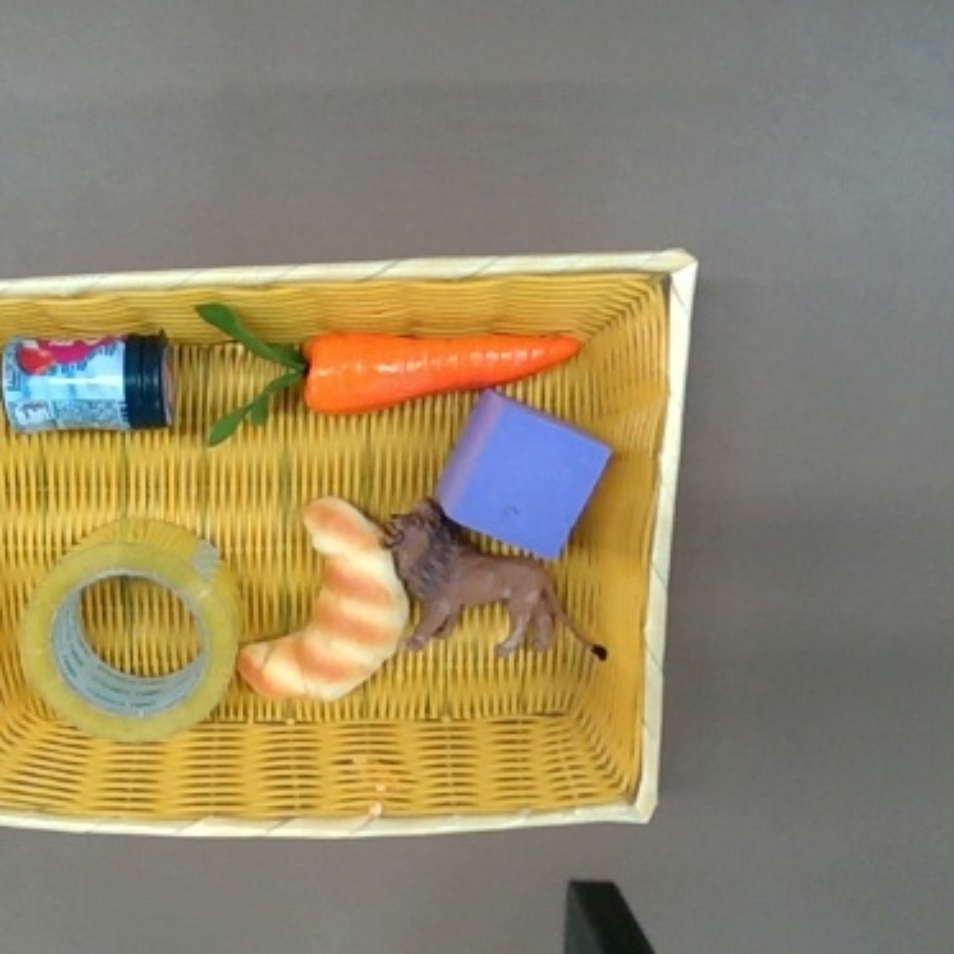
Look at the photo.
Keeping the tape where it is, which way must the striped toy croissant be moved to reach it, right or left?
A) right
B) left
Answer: B
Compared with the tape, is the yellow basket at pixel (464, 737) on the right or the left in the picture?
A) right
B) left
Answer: A
